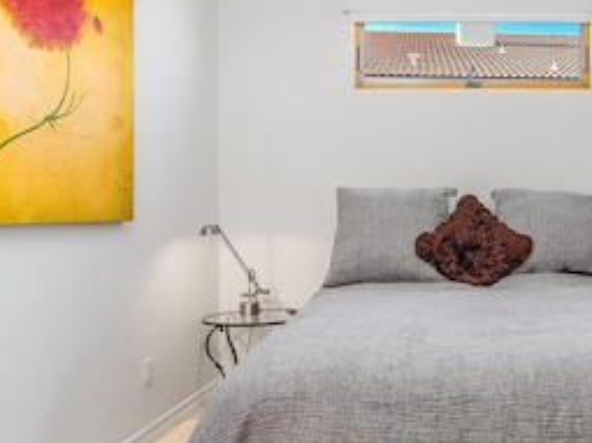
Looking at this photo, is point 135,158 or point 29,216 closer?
point 29,216

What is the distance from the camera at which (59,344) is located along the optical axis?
2.52 m

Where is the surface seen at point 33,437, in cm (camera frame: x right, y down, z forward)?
(-78, 69, 240)

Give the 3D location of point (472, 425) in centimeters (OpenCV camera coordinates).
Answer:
(40, 46, 143)

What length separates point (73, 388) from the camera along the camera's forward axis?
2596 mm

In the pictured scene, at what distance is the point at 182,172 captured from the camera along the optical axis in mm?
3507

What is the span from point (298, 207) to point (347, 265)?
82cm

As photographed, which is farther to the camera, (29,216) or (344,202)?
(344,202)

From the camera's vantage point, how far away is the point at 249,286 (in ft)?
13.0

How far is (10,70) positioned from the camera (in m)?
2.22

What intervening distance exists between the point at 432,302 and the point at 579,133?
172cm

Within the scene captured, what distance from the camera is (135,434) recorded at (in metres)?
3.03

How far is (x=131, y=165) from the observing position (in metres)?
2.93

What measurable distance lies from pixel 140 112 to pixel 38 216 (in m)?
0.86

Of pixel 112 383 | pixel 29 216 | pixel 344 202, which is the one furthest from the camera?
pixel 344 202

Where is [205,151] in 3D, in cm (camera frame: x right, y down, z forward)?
(-44, -38, 381)

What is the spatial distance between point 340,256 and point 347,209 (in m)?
0.27

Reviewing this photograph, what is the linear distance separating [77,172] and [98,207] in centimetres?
17

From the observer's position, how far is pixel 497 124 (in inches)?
142

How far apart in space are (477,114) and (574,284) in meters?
1.30

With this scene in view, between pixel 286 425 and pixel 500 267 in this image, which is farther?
pixel 500 267

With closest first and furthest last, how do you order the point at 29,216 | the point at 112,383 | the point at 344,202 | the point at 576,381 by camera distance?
the point at 576,381 → the point at 29,216 → the point at 112,383 → the point at 344,202

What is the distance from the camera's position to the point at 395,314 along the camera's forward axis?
7.19 feet
